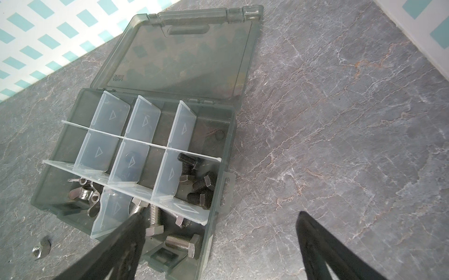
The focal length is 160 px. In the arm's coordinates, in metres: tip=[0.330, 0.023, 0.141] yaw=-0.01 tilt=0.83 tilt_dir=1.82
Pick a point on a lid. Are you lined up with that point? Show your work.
Lid: pixel (180, 54)
Going straight down, the gripper lands at: (245, 205)
Offset right in the picture: about -0.113 m
Offset up in the picture: about 0.260 m
Picture right, in the arm's axes = (cos(yaw), sin(yaw)) = (cos(-0.01), sin(-0.01)) = (1.000, -0.010)
Picture up, in the arm's axes = (-sin(yaw), cos(yaw)) = (0.010, 1.000)
Move = offset right * picture right + offset up * picture up = -0.113 * (1.000, -0.010) + 0.260 * (0.010, 1.000) = (-0.110, 0.261) m
Target = tip + move = (0.330, 0.023) + (-0.110, 0.261) = (0.220, 0.284) m
Length of the move = sqrt((-0.110)^2 + 0.261^2) = 0.283 m
Lined up (within 0.02 m)? 0.283 >= 0.02, so no
